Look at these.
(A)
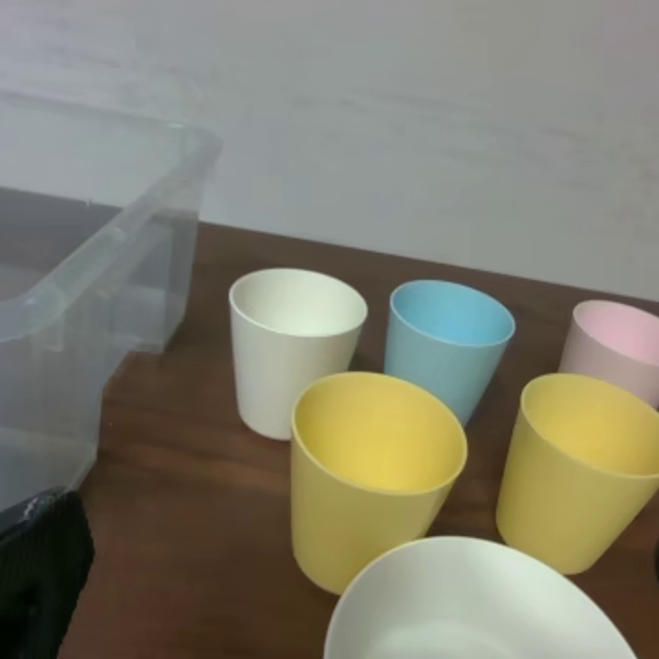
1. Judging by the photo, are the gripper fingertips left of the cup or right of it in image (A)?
left
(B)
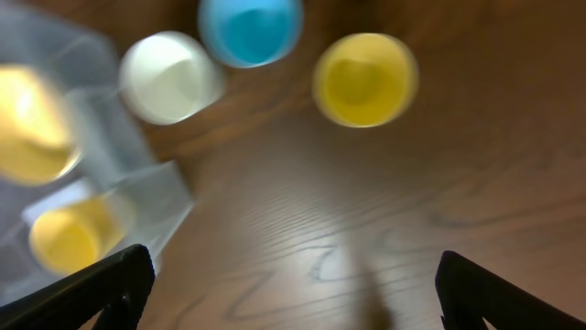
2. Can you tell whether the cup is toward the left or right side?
left
